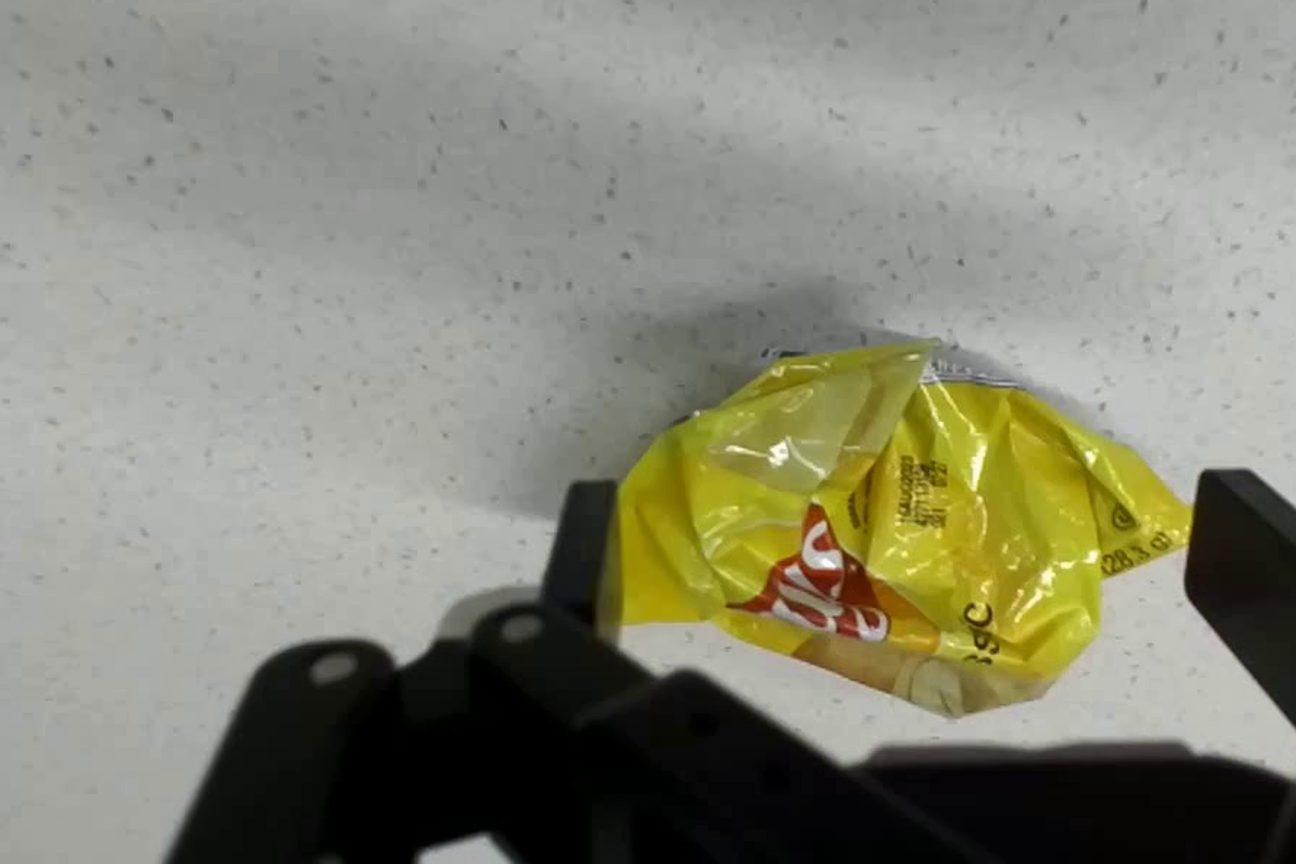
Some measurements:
| true width of the yellow packet near x=915, y=541 | 12.5 cm. |
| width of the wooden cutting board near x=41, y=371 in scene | Wooden cutting board not visible. |
